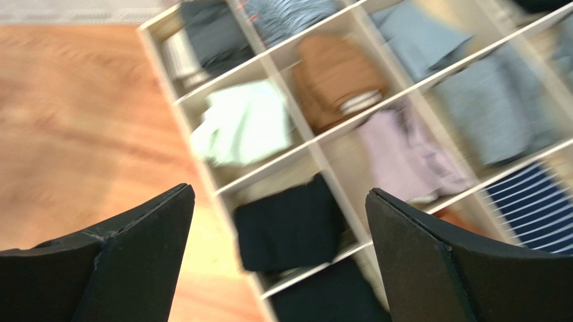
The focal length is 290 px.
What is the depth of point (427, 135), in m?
0.271
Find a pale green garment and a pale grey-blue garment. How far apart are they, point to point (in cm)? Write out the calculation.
Pale green garment: at (241, 134), depth ≈ 29.1 cm
Pale grey-blue garment: at (490, 95), depth ≈ 27.5 cm
Difference across the image ≈ 24.4 cm
Depth difference = 29.1 − 27.5 = 1.6 cm
Total distance = √(difference across the image² + depth difference²) = √(24.4² + 1.6²) = 24.5 cm
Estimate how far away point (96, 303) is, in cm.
7.2
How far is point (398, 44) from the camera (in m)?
0.305
